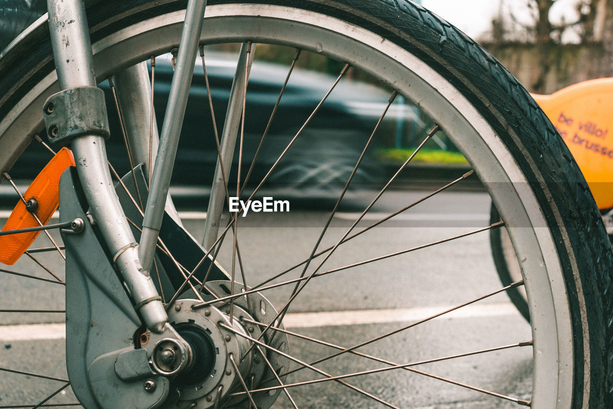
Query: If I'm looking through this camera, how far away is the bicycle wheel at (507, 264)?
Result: 3.46 m, roughly.
